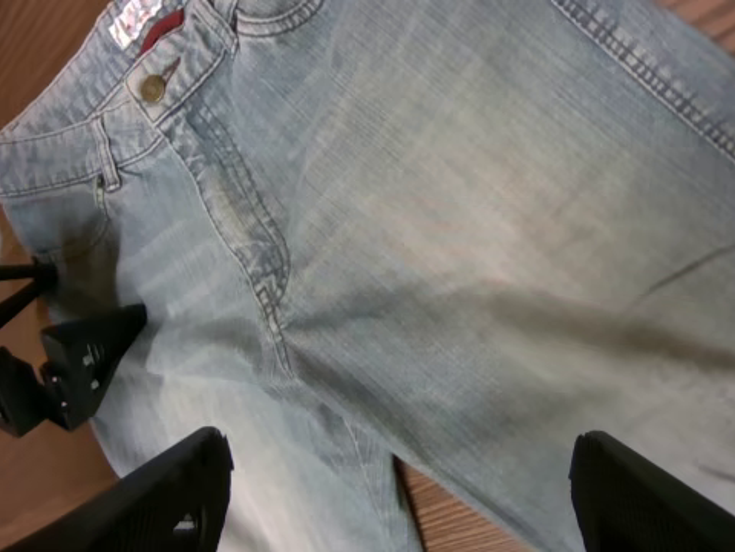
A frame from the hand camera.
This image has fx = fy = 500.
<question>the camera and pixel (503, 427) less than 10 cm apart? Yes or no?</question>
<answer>no</answer>
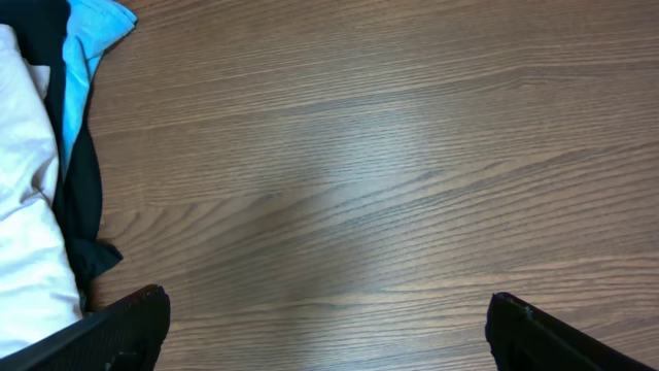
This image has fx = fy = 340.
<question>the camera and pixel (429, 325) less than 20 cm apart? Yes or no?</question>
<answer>no</answer>
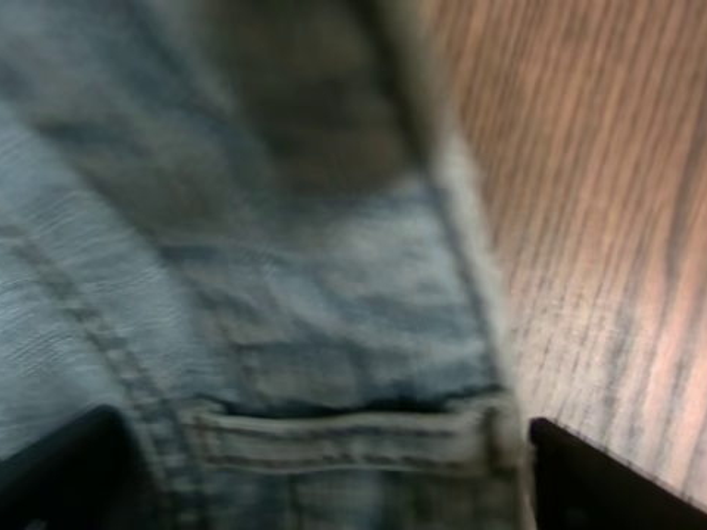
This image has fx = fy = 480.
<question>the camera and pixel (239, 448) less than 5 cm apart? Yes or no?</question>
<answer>no</answer>
